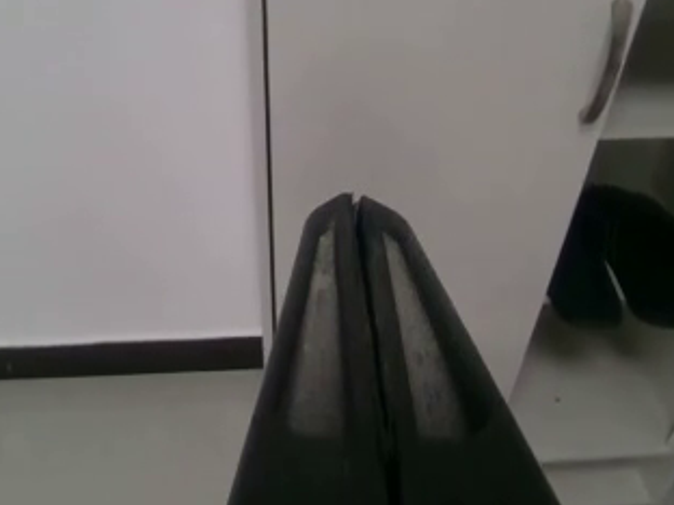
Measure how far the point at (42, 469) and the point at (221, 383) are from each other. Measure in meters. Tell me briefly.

Measured in 3D, the distance from the point at (42, 469) to the point at (221, 383) is 0.28 m.

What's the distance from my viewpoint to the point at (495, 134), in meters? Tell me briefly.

The point at (495, 134) appears at a camera distance of 0.52 m.

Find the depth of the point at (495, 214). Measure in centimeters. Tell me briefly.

The camera sees the point at (495, 214) at a depth of 57 cm.

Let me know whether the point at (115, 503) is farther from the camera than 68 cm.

Yes

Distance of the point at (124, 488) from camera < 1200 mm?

Yes

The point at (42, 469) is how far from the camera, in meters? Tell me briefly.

The camera is separated from the point at (42, 469) by 0.96 m.

